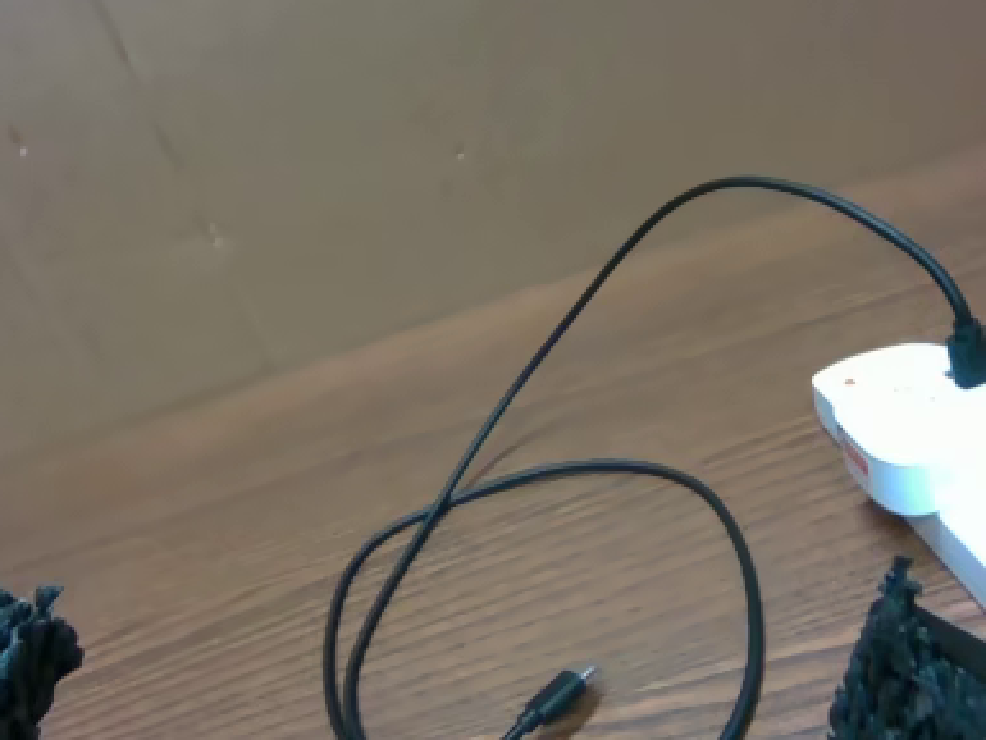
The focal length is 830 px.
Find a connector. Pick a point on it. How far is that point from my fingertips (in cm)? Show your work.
Where the fingertips would meet: at (454, 636), depth: about 9.5 cm
Connector: at (971, 349), depth: about 28.7 cm
Ahead = object depth - fingertip depth = 28.7 - 9.5 = 19.2 cm
Right of the fingertips: about 18.0 cm
Down from the fingertips: about -2.8 cm
Total distance = sqrt(ahead^2 + right^2 + down^2) = sqrt(19.2^2 + 18.0^2 + (-2.8)^2) = 26.5 cm
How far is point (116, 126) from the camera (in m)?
0.584
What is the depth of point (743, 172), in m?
0.606
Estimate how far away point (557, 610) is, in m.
0.343
